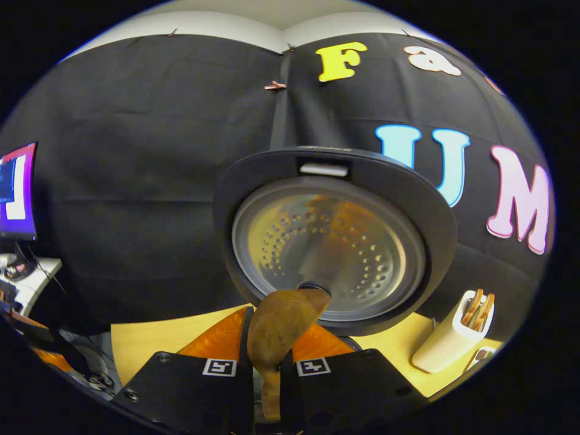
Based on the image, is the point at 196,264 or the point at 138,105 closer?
the point at 138,105

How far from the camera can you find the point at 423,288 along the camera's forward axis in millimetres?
128

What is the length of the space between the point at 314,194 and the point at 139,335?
1.778 ft

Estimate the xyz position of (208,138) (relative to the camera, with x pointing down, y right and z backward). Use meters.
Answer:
(-0.459, -0.396, -0.847)

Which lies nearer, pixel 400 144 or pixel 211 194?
pixel 400 144

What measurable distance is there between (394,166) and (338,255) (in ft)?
0.324

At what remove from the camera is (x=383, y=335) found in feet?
1.262

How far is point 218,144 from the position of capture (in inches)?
35.24

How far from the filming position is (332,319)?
0.686ft

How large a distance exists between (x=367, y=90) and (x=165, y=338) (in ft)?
3.717

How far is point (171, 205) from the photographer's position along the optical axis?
780 millimetres

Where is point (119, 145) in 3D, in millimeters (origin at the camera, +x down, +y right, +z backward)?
(-357, -690, -517)

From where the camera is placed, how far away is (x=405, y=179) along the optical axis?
0.324ft

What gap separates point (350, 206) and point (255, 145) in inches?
39.58

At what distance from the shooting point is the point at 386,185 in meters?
0.107

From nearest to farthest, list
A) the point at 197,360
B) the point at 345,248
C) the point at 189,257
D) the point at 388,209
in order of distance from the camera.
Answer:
the point at 197,360 < the point at 388,209 < the point at 345,248 < the point at 189,257

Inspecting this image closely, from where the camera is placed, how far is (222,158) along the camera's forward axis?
37.05 inches

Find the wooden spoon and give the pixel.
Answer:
[280,329]
